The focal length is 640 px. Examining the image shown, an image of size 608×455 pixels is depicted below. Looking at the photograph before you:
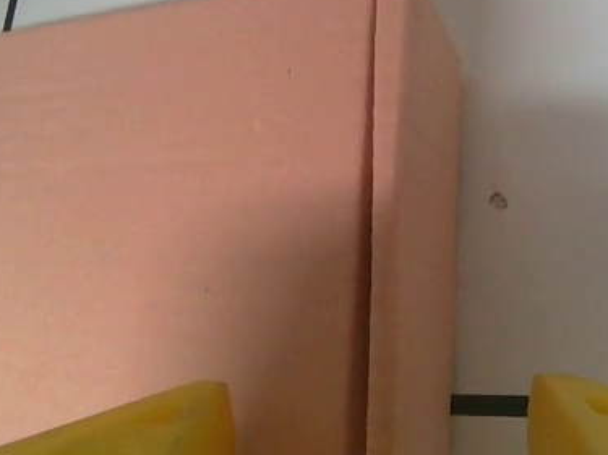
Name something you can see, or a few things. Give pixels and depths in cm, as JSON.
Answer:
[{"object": "box", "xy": [138, 203], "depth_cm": 12.0}]

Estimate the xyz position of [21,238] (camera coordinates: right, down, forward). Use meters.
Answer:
(-0.055, 0.002, 0.132)

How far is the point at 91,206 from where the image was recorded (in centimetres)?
12.5

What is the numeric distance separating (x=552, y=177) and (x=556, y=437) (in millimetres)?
65

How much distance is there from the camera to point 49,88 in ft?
0.451

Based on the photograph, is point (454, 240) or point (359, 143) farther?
point (454, 240)

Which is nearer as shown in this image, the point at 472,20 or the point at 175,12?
the point at 175,12

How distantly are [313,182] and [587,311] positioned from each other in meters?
0.061

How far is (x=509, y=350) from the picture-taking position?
127mm

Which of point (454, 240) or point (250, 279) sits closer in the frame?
point (250, 279)

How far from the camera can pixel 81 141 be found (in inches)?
5.11

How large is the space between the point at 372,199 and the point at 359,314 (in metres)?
0.018

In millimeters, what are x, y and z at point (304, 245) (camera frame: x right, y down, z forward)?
(0, 3, 103)

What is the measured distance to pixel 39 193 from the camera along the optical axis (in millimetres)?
132

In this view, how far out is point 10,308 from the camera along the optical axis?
0.428 feet

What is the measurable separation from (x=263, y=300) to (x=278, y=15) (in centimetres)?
5.0

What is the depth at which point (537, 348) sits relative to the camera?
0.408ft

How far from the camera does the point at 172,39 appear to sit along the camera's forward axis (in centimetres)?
12.4
